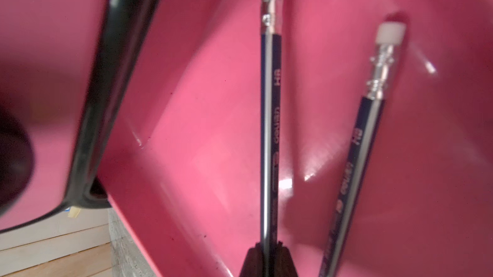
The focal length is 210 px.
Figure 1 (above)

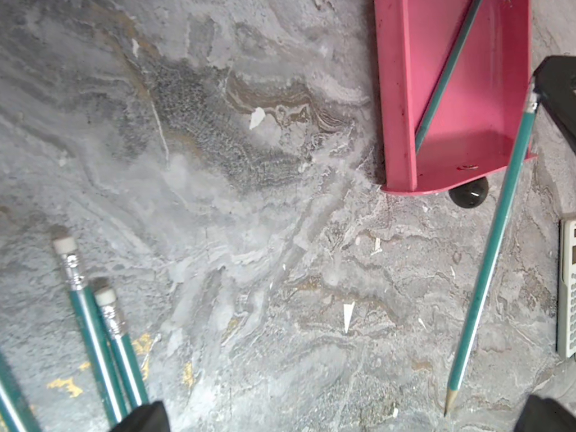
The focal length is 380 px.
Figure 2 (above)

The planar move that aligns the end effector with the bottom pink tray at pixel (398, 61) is 0.03 m to the right and 0.06 m up.
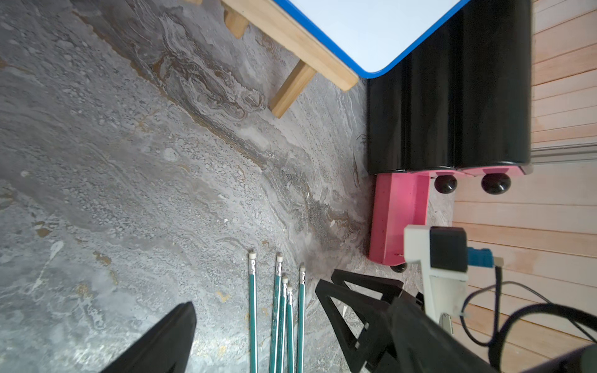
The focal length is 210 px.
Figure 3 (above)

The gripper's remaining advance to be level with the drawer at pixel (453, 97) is 0.22 m.
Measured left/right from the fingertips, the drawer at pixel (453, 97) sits 0.20 m to the right.
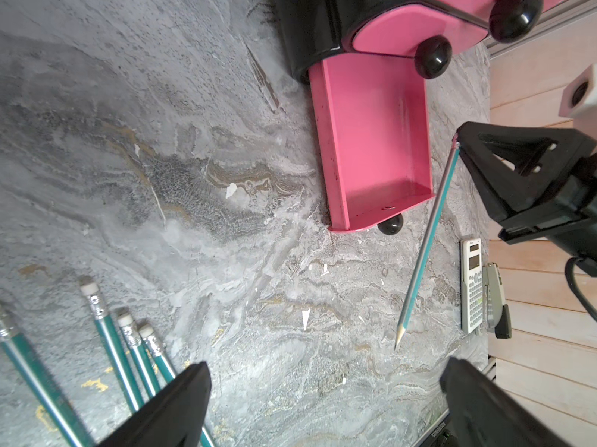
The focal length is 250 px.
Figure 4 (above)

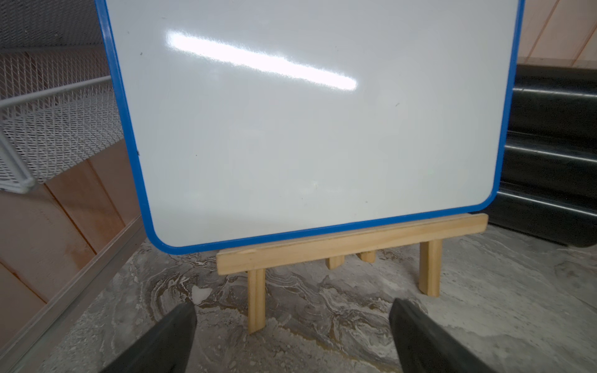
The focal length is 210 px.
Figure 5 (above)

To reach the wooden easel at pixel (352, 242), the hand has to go right.
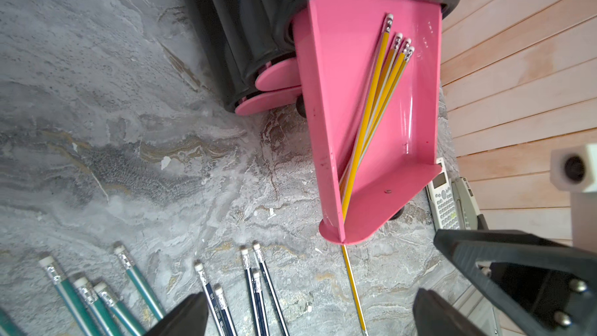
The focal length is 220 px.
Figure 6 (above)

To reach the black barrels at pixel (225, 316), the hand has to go left.
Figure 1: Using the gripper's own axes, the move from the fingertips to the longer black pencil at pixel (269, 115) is 0.00 m to the left, 0.06 m up and 0.01 m forward.
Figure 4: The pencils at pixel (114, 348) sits 0.14 m from the gripper's fingertips.
